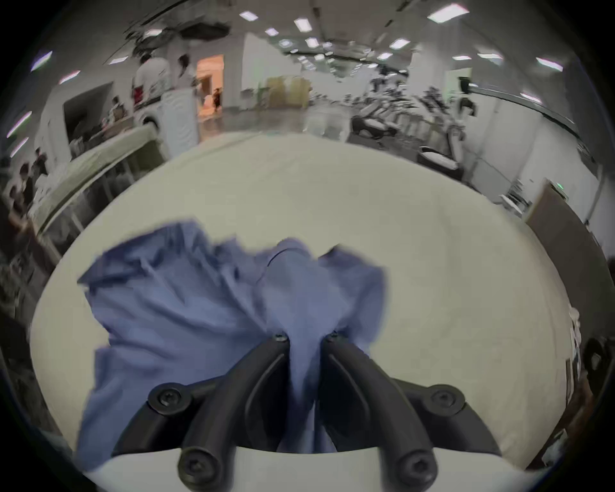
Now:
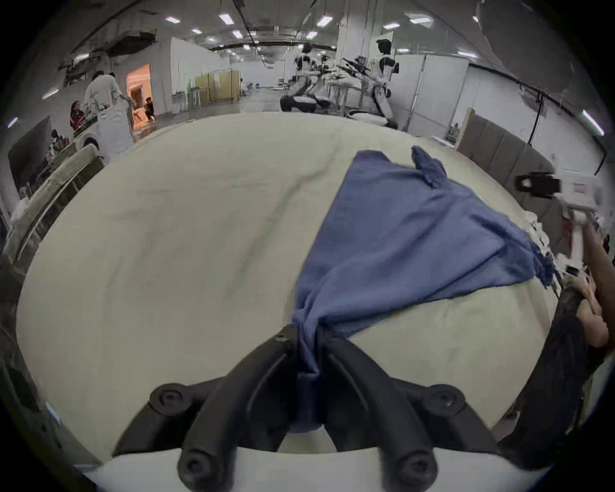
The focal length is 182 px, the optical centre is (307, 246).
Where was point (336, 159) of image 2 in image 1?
[465, 277]
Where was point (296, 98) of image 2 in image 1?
[367, 121]
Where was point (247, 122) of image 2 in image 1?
[345, 161]
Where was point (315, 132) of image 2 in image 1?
[429, 206]
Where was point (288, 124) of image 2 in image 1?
[395, 180]
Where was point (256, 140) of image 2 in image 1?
[376, 212]
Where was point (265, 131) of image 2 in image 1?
[377, 192]
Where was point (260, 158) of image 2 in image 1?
[395, 263]
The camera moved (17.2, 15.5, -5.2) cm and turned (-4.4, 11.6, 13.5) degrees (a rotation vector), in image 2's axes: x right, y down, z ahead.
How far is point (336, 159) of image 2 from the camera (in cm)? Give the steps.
Same point in image 1: (465, 277)
Lens distortion: too large to triangulate
Depth by eye ≈ 34.8 cm
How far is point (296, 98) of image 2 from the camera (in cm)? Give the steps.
Same point in image 1: (367, 121)
Lens distortion: too large to triangulate
Depth by eye ≈ 268.5 cm
